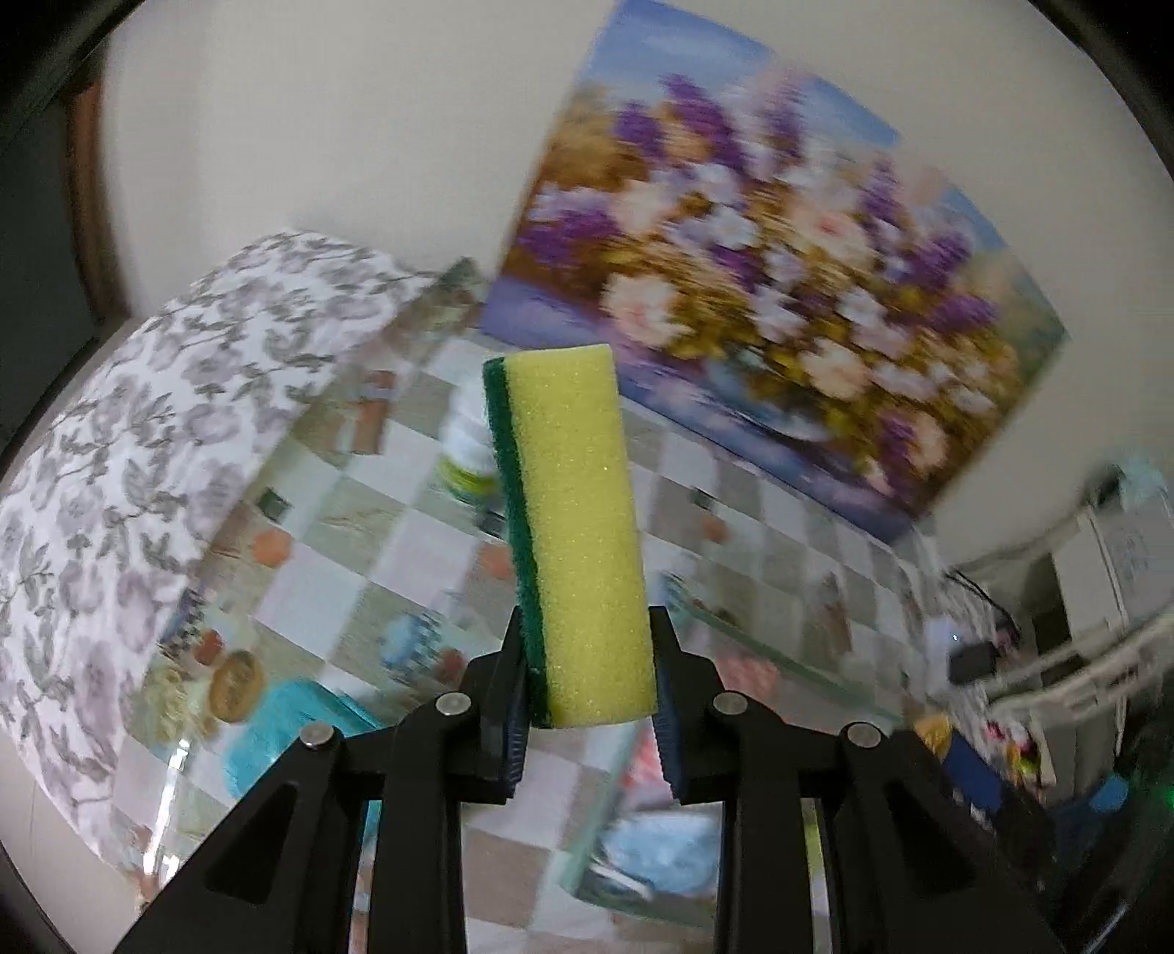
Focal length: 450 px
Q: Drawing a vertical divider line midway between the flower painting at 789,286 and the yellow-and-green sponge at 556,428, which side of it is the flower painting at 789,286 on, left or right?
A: Right
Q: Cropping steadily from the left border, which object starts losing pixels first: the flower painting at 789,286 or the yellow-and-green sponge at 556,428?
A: The yellow-and-green sponge
